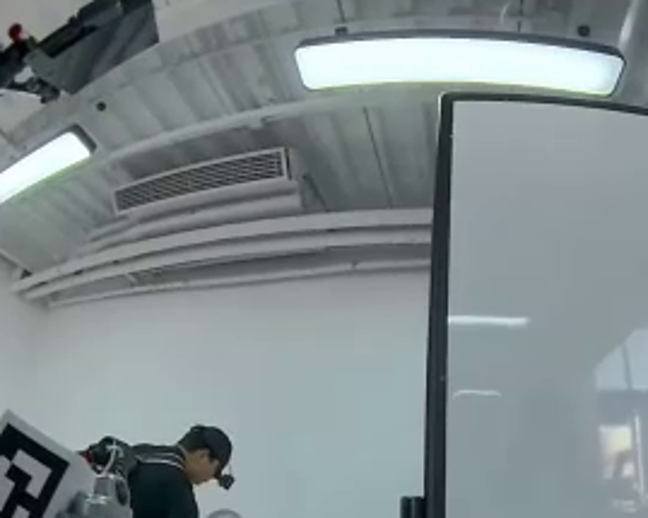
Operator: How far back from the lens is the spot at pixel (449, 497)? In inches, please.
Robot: 10.2 in
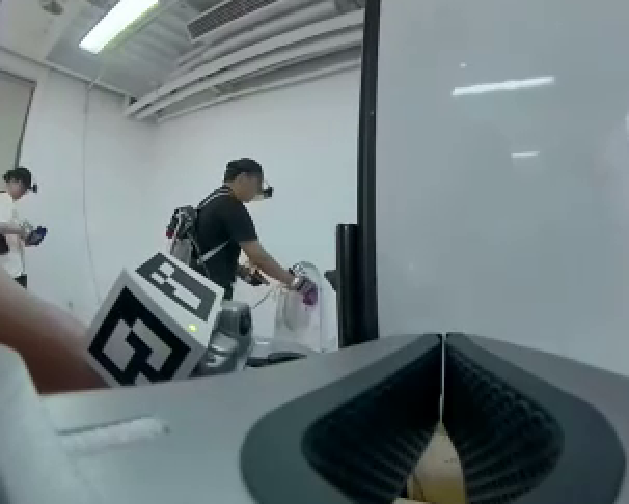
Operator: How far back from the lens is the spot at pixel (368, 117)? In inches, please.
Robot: 11.8 in
